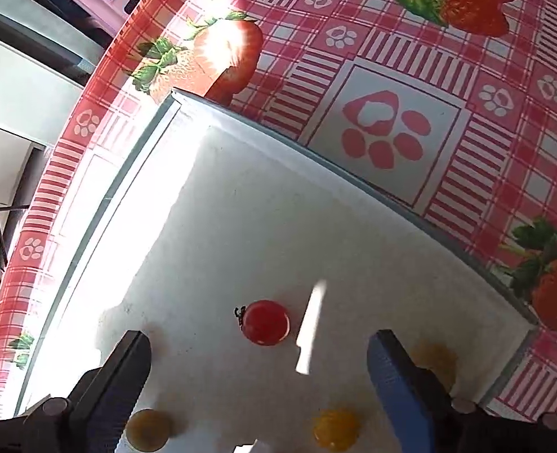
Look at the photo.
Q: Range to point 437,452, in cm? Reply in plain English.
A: That's 6.0 cm.
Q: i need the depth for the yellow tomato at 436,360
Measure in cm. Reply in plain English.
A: 13.9 cm from the camera.
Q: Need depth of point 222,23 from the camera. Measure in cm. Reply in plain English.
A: 21.0 cm.
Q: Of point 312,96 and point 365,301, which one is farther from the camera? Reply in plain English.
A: Point 312,96 is further away.
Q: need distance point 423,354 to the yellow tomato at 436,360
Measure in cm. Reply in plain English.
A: Just about 0.7 cm.
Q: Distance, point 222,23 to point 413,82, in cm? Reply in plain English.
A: About 13.4 cm.
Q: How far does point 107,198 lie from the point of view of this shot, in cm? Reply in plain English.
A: The camera is 18.1 cm from point 107,198.
